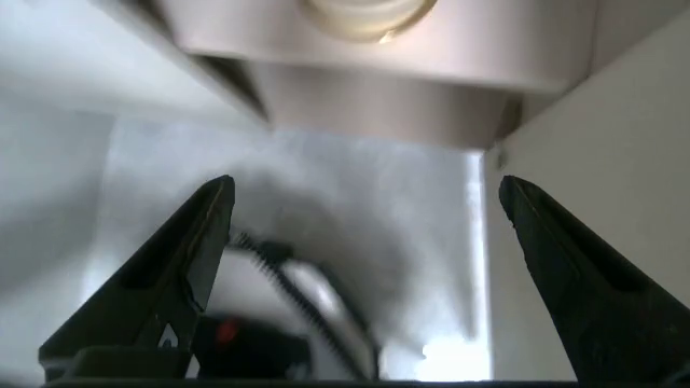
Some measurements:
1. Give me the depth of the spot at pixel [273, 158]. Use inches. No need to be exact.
32 inches
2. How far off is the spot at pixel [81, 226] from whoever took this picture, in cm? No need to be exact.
83 centimetres
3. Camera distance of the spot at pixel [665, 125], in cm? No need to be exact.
21 centimetres
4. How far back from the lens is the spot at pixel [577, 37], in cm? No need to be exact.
34 centimetres
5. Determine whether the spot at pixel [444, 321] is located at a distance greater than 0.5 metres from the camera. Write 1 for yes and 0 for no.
1
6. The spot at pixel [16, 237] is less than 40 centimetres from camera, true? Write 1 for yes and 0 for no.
0
